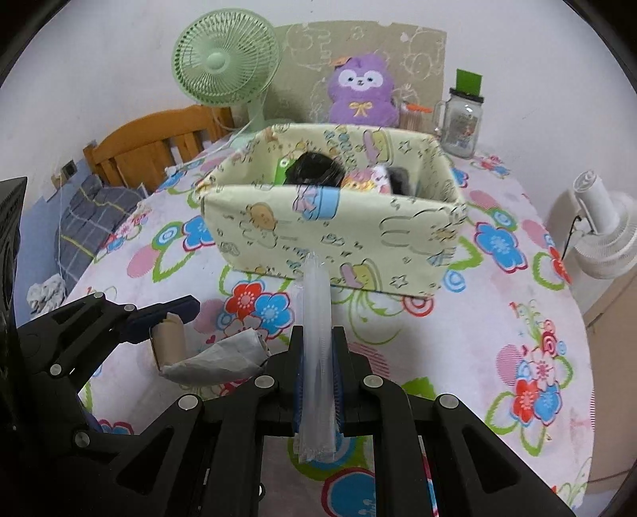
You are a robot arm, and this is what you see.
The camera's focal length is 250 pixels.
Work out how far the point at (355, 113) is from the camera's viewpoint. Reply in plain English. Estimated at 0.396 metres.
Identify the one closer to the camera: the wooden chair at (151, 139) or the cardboard roll at (169, 338). Reply in plain English. The cardboard roll is the nearer one.
In this photo, does the pale yellow fabric box at (339, 235) lie less than 0.08 metres from the point the shot was taken from? no
